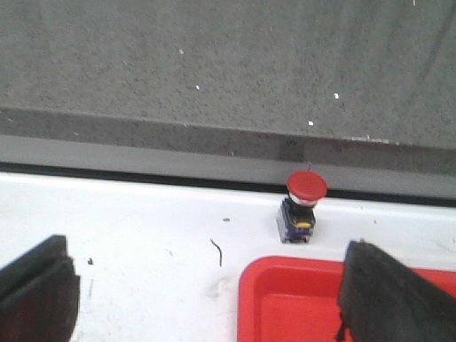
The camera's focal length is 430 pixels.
<question>Determine the physical width of the red button.
A: 1.5 inches
B: 0.9 inches</question>
<answer>A</answer>
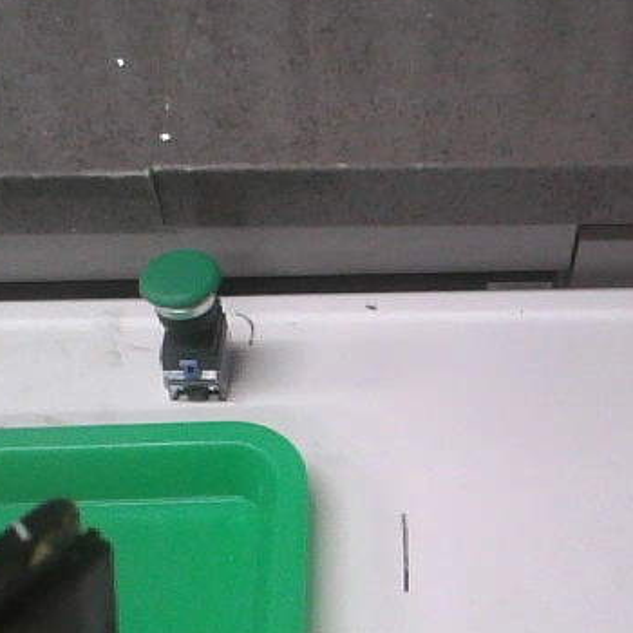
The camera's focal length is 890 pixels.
<question>Determine the physical width of the green button.
A: 2.9 inches
B: 1.5 inches</question>
<answer>B</answer>
